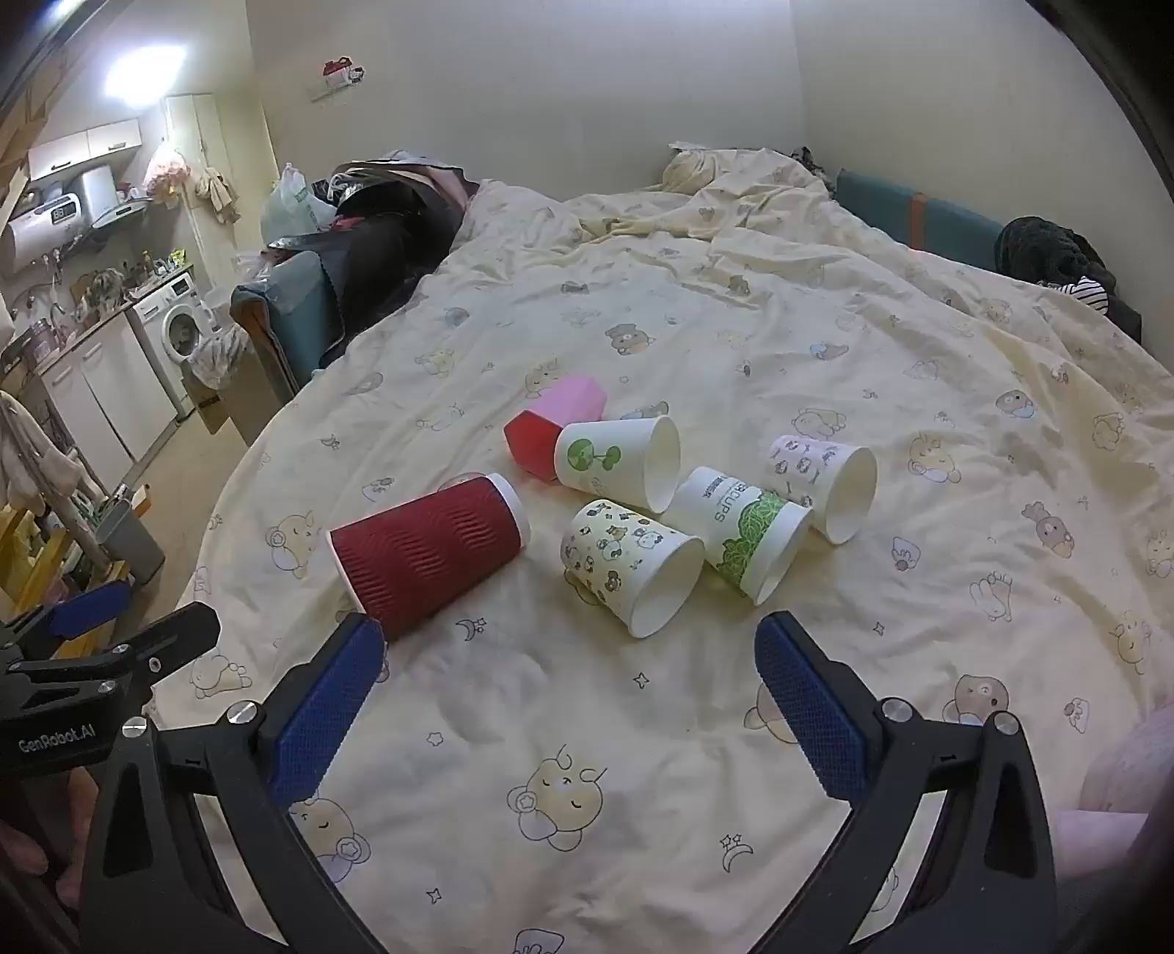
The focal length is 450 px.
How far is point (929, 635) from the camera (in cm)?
21.5
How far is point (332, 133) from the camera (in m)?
1.108
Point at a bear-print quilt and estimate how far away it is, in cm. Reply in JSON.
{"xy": [544, 780], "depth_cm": 19.8}
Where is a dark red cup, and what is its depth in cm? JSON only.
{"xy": [405, 561], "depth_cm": 26.1}
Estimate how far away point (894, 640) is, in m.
0.223
